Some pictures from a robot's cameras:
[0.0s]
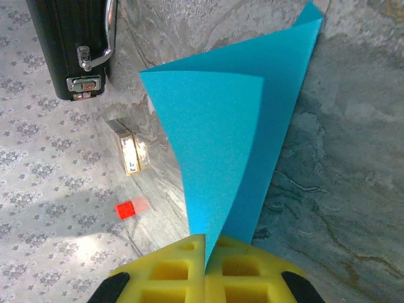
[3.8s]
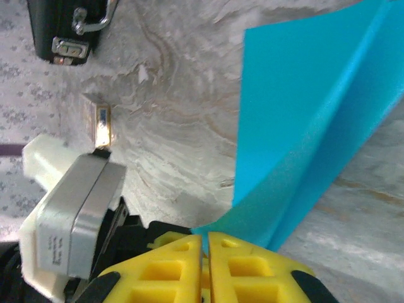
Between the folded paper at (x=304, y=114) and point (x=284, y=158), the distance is 0.9 in.
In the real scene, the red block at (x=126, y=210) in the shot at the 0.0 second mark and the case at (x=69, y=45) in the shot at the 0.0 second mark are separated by 13.1 in, point to point.
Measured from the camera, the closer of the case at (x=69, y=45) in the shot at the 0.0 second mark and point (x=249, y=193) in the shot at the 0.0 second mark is point (x=249, y=193) in the shot at the 0.0 second mark.
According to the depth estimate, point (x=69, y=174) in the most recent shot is 4.1 in from the camera.
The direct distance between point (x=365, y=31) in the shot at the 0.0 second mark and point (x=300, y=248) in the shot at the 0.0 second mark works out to 3.5 in.
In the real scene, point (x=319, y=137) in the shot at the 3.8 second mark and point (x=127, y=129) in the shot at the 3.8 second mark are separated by 9.0 in, point to point.
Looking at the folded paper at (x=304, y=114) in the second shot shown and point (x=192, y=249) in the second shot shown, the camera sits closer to point (x=192, y=249) in the second shot shown.
